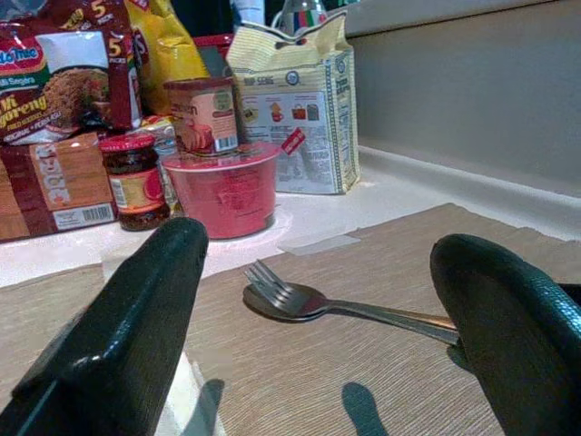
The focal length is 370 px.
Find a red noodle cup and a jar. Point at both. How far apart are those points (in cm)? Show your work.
Red noodle cup: at (224, 191), depth ≈ 36.8 cm
Jar: at (130, 156), depth ≈ 40.8 cm
Gap in the image plane ≈ 12.0 cm
Depth gap = 40.8 - 36.8 = 4.0 cm
Distance = √(gap in the image plane² + depth gap²) = √(12.0² + 4.0²) = 12.6 cm
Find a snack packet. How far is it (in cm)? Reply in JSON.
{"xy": [295, 82], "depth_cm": 43.3}
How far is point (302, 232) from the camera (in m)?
0.40
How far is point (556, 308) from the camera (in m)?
0.06
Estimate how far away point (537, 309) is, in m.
0.07
